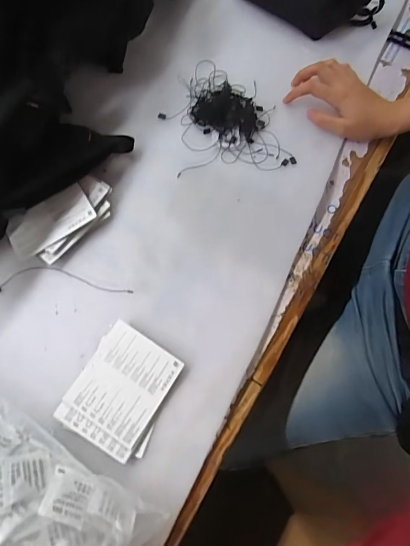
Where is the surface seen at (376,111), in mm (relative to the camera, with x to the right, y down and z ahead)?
(226, -213, 483)

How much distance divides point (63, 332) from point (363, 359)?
1.203 feet

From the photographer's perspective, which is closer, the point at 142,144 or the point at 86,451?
the point at 86,451

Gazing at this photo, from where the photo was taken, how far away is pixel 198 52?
0.531 meters

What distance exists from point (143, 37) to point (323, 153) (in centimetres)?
29.8

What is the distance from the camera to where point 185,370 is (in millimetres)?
448

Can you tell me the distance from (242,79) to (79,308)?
15.13 inches

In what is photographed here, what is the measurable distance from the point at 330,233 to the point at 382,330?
13.7cm

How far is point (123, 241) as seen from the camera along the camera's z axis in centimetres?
48.1

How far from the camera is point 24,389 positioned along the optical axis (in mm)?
435

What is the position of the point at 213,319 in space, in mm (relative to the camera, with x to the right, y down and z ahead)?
(11, 52, 466)

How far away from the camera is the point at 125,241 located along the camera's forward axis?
1.579ft

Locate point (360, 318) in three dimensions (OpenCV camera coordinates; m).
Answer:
(0.210, 0.059, 0.526)

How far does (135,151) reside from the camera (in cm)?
50.7

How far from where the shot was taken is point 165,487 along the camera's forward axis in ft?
1.412

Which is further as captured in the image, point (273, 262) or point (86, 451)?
point (273, 262)

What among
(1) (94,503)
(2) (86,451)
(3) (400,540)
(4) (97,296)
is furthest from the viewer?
(4) (97,296)

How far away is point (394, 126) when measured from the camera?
485 millimetres

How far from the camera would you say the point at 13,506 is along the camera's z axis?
361 millimetres

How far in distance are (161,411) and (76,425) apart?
8.8cm

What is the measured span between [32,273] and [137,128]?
0.229m

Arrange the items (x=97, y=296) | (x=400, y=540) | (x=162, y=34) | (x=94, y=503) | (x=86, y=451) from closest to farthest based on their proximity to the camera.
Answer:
(x=400, y=540) → (x=94, y=503) → (x=86, y=451) → (x=97, y=296) → (x=162, y=34)

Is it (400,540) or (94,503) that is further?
(94,503)
